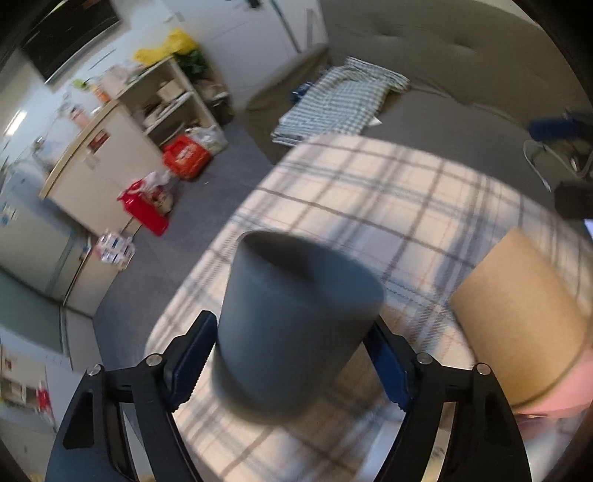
Question: Compute the depth of point x=137, y=141 in camera coordinates. A rough figure will do.
Answer: Along the camera's viewing axis, point x=137, y=141 is 1095 mm out.

Question: How much farther away does point x=425, y=113 sit than point x=354, y=190? A rough figure will do.
Answer: The front-to-back separation from point x=354, y=190 back to point x=425, y=113 is 300 mm.

Question: Say the depth of the dark grey cup at x=297, y=326. A rough figure will do.
Answer: The range from the camera to the dark grey cup at x=297, y=326 is 72 mm.

Question: Work out how far point x=228, y=154 is from the camera's viewpoint. A rough figure will do.
Answer: The distance from the camera to point x=228, y=154 is 1369 mm.

